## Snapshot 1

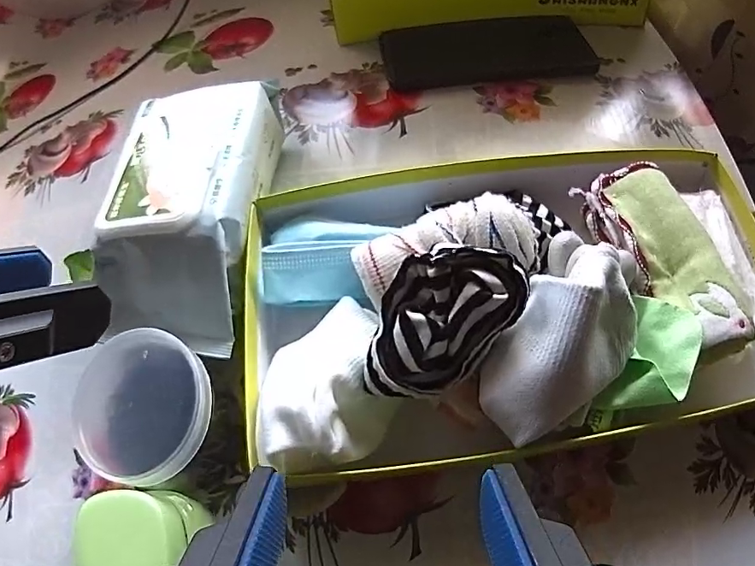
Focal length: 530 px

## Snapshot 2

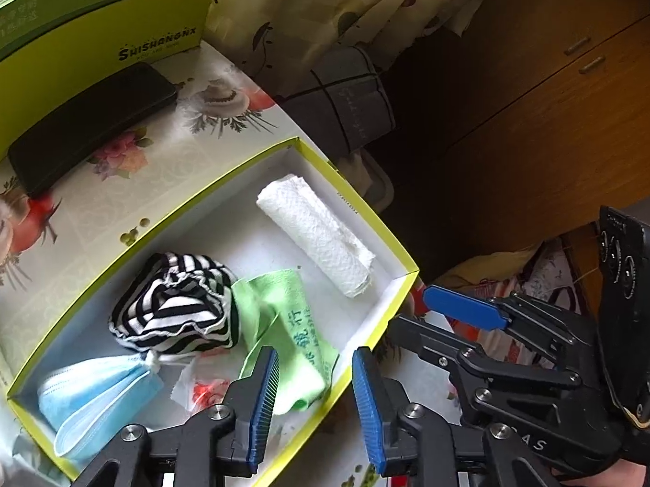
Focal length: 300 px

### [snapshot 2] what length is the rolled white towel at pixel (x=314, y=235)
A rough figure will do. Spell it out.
Four inches

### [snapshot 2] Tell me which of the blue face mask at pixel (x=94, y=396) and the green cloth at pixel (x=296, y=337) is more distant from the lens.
The green cloth

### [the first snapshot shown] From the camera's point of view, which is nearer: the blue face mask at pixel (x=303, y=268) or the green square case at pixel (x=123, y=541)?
The green square case

